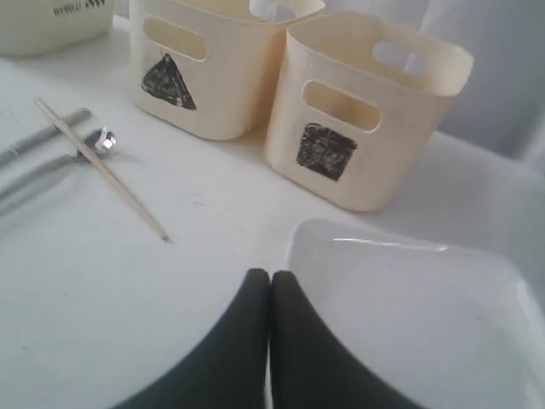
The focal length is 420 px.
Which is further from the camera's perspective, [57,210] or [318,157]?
[318,157]

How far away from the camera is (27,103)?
47.0 centimetres

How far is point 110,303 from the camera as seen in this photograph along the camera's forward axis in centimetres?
29.1

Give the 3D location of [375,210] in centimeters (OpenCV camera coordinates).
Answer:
(11.1, 2.5, 44.8)

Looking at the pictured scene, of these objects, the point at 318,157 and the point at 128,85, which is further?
the point at 128,85

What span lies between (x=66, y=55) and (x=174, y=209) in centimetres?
35.3

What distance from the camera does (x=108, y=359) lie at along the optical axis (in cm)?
26.0

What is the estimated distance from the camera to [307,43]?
46.4 centimetres

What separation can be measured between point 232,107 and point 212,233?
159mm

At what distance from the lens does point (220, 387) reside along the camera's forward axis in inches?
2.50

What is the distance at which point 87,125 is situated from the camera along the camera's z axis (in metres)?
0.463

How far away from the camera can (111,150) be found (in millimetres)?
435

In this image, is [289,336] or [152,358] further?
[152,358]

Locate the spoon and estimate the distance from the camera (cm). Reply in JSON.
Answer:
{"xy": [103, 141], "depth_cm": 42.6}

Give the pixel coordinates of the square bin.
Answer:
[366,110]

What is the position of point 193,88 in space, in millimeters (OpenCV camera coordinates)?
(-83, -106, 451)

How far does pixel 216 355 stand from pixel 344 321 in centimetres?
27.3

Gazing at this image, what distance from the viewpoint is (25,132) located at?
0.425 metres

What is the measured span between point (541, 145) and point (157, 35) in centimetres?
64.2
